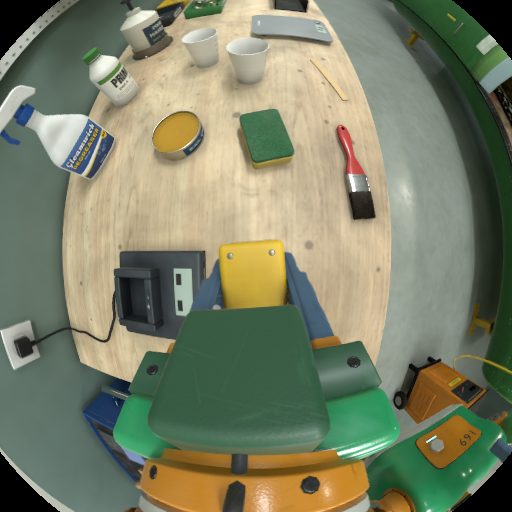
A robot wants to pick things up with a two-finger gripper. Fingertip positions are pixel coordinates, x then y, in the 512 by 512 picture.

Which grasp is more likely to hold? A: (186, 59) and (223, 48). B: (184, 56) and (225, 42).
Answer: B

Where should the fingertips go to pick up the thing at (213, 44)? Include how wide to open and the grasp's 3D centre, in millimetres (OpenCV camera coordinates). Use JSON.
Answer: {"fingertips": [[182, 56], [224, 44]], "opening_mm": 87, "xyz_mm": [-108, -421, 224]}

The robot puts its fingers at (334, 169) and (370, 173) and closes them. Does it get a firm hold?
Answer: Yes

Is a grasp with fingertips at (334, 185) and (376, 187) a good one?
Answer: Yes

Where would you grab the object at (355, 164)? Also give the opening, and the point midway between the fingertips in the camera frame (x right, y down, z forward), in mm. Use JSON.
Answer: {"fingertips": [[337, 169], [365, 169]], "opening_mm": 56, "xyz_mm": [163, -147, 279]}

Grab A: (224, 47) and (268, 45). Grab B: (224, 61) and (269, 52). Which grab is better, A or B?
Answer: B

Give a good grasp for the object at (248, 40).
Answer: [[223, 59], [272, 57]]

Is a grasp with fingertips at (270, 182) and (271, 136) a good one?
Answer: No

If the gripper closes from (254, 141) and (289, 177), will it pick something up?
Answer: No

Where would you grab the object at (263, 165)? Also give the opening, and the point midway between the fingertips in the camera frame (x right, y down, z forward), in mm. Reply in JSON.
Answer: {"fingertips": [[239, 146], [290, 136]], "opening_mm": 87, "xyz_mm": [15, -186, 276]}

